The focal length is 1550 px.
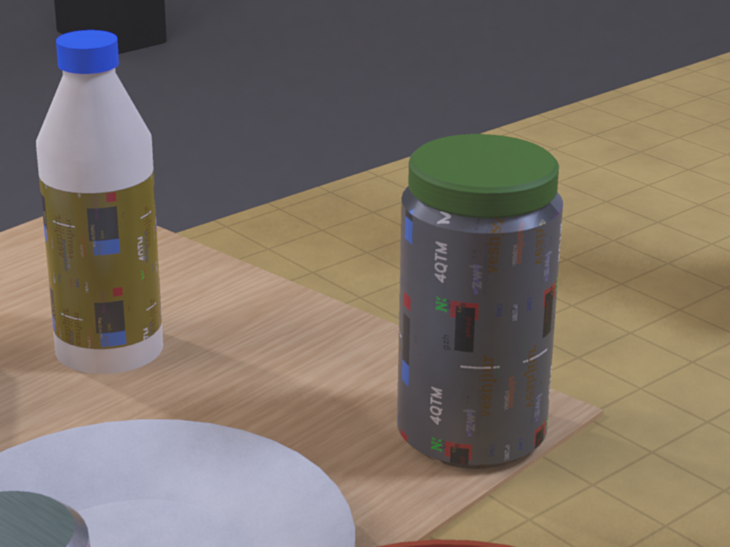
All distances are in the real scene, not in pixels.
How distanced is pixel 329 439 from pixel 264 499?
0.075 metres

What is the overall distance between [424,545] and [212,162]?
2.139m

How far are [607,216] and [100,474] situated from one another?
0.434 m

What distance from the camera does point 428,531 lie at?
0.699m

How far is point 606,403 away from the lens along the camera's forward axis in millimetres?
807

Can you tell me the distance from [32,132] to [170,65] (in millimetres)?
431

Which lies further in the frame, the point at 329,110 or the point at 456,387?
the point at 329,110

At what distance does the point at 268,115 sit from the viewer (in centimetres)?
289.4

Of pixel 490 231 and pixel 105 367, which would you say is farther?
pixel 105 367

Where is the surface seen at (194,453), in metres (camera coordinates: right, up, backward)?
(-0.080, -0.084, -0.728)

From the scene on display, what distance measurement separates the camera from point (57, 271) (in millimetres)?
806

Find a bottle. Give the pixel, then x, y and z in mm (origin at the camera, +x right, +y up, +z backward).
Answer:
[99, 214], at (-134, 30, -784)

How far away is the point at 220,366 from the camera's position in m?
0.833

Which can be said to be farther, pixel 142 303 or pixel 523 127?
pixel 523 127

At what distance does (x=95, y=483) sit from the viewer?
2.350ft

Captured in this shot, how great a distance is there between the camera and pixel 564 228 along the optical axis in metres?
1.004

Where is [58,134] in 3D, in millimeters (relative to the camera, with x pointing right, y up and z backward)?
(-153, 69, -774)

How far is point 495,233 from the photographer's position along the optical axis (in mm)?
684
